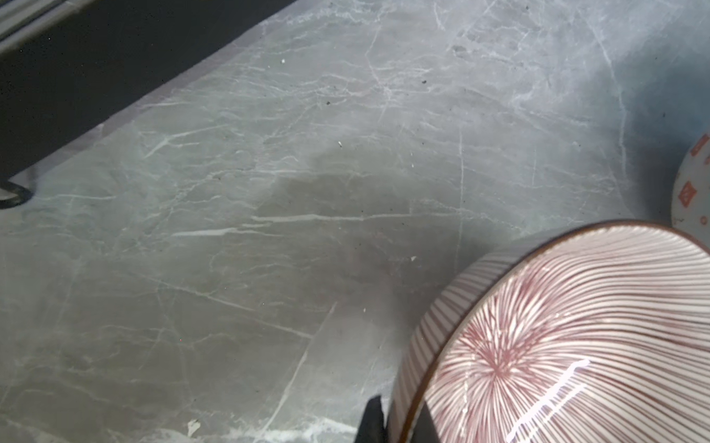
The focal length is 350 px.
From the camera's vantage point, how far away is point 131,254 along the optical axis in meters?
0.197

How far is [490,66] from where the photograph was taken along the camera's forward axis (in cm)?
18.9

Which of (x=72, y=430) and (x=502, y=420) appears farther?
(x=72, y=430)

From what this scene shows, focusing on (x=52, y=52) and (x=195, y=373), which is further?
(x=195, y=373)

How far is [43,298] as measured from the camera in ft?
0.652

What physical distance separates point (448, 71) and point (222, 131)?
12.6cm

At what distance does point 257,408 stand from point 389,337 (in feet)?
0.245

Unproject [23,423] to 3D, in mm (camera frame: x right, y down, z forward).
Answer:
(-161, 93, 196)

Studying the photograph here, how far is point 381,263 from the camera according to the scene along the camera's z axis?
18.8 centimetres

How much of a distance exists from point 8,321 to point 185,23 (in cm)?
16.6

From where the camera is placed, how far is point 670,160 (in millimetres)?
180

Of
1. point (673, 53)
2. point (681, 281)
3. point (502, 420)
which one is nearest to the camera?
point (681, 281)

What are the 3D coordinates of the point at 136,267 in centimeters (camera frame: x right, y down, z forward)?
(-11.0, 2.2, 19.6)

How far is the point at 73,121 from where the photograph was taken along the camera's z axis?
172mm

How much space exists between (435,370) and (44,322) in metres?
0.211

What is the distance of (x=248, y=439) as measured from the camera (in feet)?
0.618

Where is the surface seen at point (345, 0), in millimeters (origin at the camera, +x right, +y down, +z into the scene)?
(-4, -115, 196)

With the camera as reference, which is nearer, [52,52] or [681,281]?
[681,281]

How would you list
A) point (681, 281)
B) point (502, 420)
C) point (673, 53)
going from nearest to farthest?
point (681, 281)
point (502, 420)
point (673, 53)

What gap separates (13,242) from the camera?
0.659 ft

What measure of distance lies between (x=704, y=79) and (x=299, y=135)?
0.773ft

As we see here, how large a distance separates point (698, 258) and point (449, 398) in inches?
3.47

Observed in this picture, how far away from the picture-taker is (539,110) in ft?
0.612
